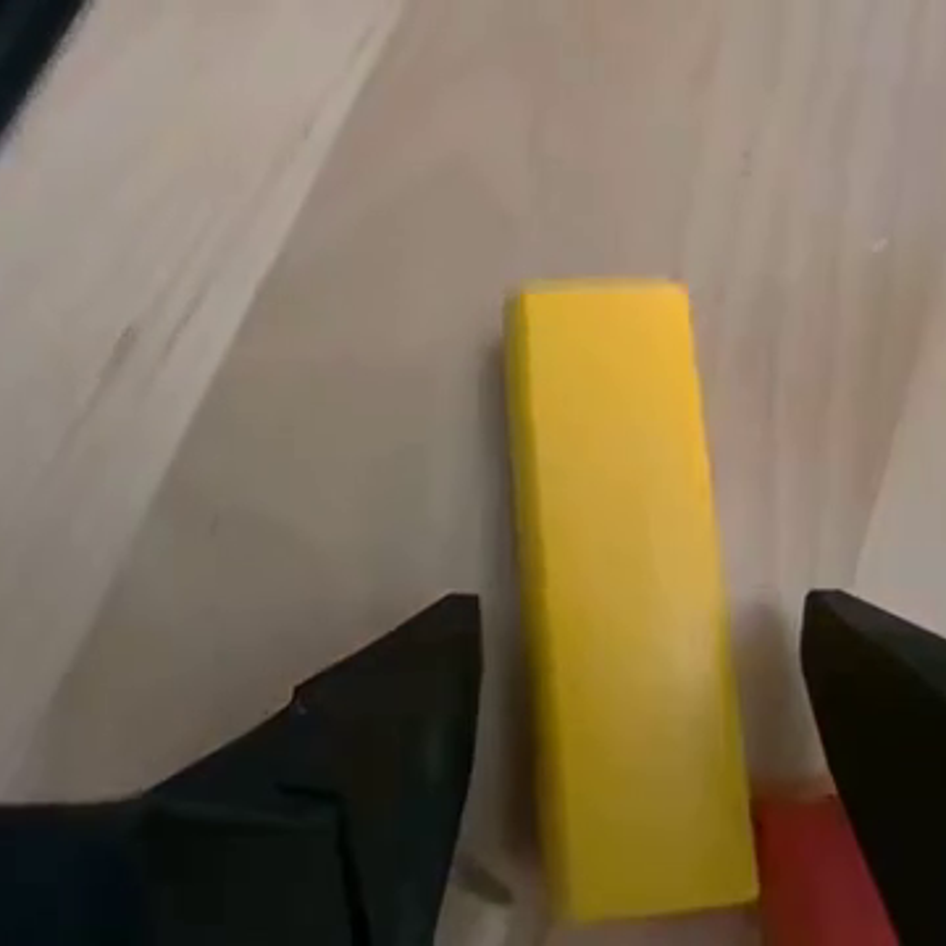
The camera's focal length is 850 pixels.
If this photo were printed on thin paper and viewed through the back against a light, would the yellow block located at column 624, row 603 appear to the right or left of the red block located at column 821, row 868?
Right.
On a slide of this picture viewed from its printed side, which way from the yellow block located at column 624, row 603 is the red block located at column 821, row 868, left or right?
Right.
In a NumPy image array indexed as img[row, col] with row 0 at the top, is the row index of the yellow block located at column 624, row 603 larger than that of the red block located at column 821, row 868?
No.
